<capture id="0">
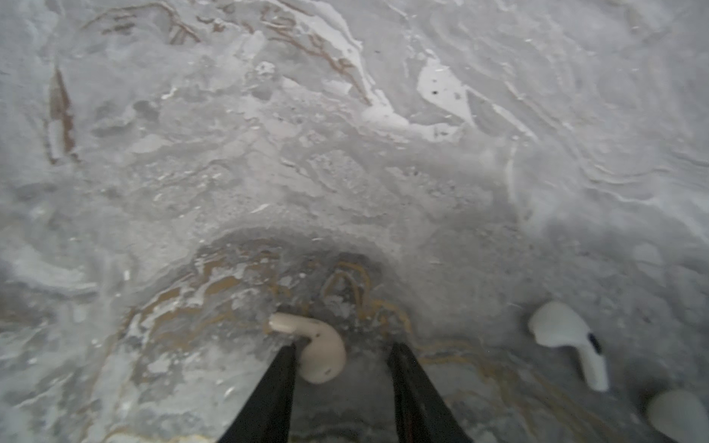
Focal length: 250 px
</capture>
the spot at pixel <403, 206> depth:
11.2 centimetres
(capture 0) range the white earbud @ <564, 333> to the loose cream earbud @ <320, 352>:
8.7 centimetres
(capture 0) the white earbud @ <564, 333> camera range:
9.3 centimetres
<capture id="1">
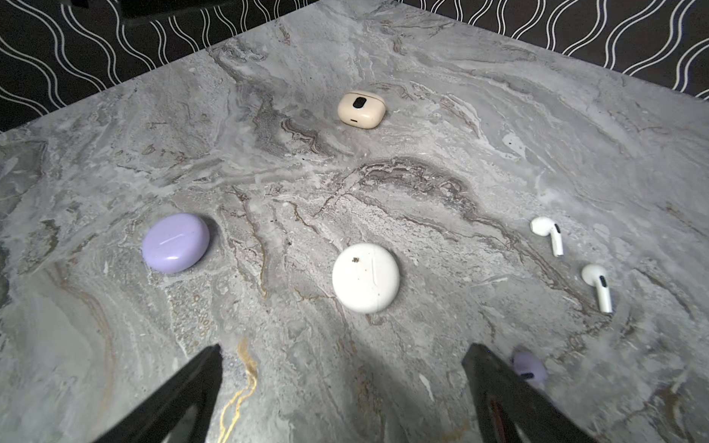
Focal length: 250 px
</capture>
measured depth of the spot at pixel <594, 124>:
29.7 centimetres
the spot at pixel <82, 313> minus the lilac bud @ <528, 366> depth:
2.5 centimetres
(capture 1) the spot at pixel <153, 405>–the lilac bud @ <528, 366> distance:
18.9 centimetres
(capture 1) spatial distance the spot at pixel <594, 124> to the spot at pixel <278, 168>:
35.9 centimetres
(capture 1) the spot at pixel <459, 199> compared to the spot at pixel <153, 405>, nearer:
The spot at pixel <153, 405>
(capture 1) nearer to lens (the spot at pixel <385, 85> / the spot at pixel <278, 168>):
The spot at pixel <278, 168>
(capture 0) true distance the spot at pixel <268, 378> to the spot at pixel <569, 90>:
17.3 centimetres
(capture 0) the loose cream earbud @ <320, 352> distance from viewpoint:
9.1 centimetres
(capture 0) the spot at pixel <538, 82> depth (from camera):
12.6 centimetres
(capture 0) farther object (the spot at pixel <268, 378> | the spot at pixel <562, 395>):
The spot at pixel <562, 395>
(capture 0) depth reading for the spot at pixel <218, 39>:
12.6 centimetres
